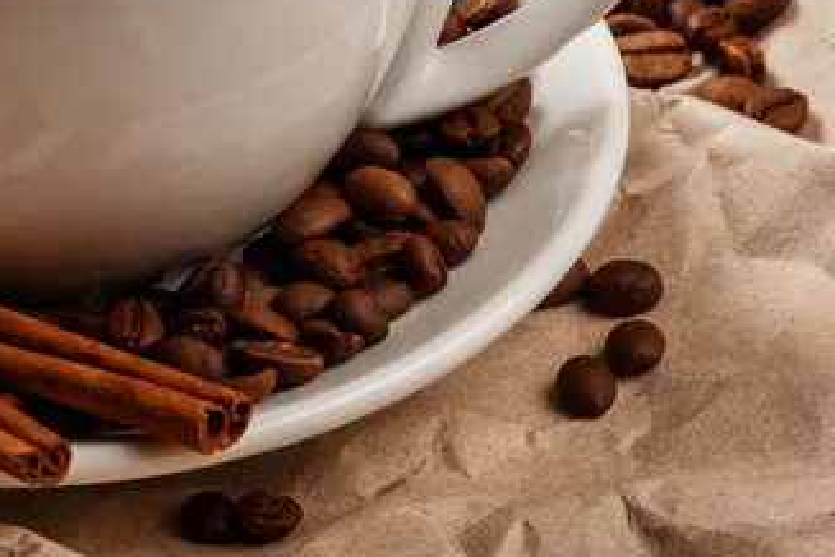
Q: Work out how long the roasted coffee bean at <279, 358> is. Tell me briefly.
A: 1.1 cm.
Q: How far is the roasted coffee bean at <279, 358> from where the picture was taken? Tell me briefly.
A: Close to 46.4 cm.
